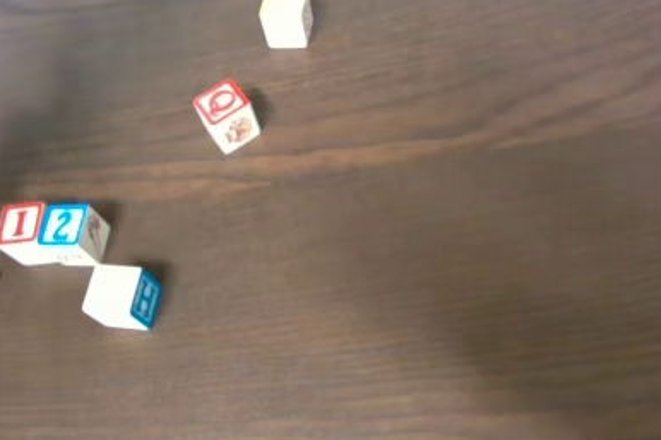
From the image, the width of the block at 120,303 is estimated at 4.1 centimetres.
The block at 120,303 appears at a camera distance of 31.6 centimetres.
